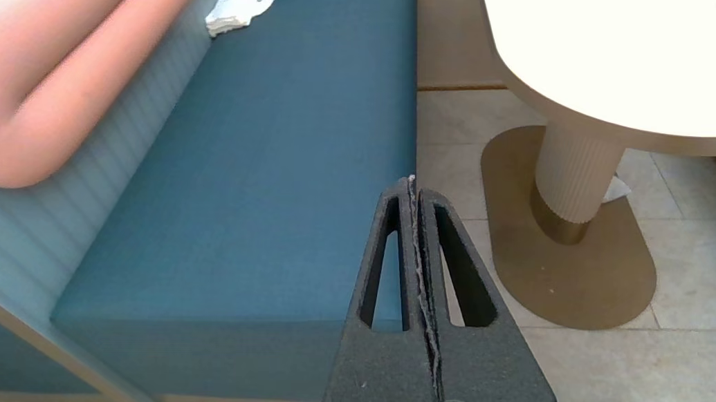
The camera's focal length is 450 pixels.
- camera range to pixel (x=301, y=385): 707 mm.
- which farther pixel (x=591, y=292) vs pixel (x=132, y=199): Pixel (x=591, y=292).
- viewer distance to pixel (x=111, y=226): 676 mm.
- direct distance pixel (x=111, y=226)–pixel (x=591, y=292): 1006 mm.
